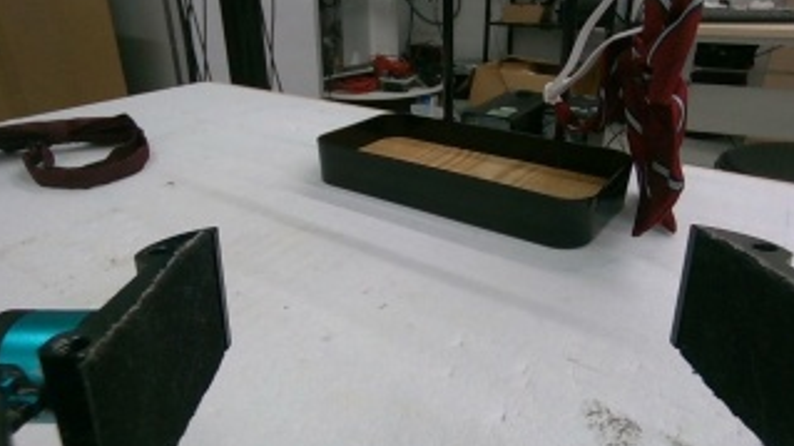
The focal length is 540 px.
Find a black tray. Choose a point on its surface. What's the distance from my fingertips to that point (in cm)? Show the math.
Where the fingertips would meet: at (435, 265), depth ≈ 11.2 cm
Black tray: at (464, 193), depth ≈ 31.7 cm
Ahead = object depth − fingertip depth = 31.7 − 11.2 = 20.5 cm
Right of the fingertips ≈ 3.3 cm
Down from the fingertips ≈ -3.0 cm
Straight-line distance = √(ahead² + right² + down²) = √(20.5² + 3.3² + (-3.0)²) = 21.0 cm
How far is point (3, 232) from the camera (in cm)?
32.5
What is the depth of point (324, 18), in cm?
293.6
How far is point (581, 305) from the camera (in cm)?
24.7
